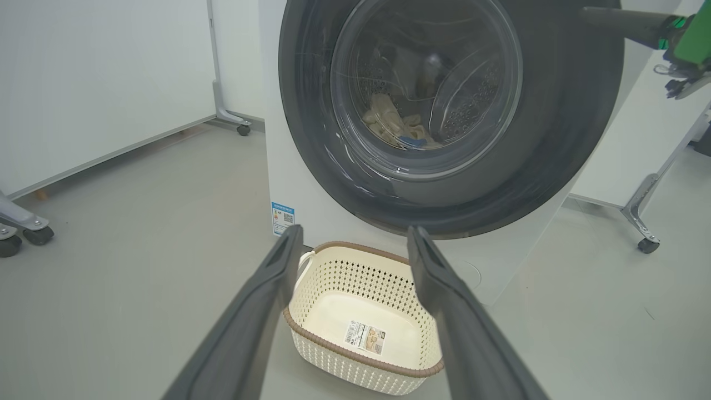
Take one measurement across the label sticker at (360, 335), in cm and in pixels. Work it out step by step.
Physical size ≈ 7.9 cm
Edge pixels: (346, 331), (383, 342)
Apparent size = sqrt((383 - 346)^2 + (342 - 331)^2) = 39 px
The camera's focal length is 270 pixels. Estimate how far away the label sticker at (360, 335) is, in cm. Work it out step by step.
Depth = focal length * physical size / apparent size = 270 * 7.9 / 39 = 54.7 cm
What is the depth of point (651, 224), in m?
1.11
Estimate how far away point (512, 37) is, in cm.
37.4
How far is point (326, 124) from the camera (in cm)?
51.6
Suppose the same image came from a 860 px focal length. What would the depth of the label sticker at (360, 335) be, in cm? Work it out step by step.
Depth = focal length * physical size / apparent size = 860 * 7.9 / 39 = 174.2 cm
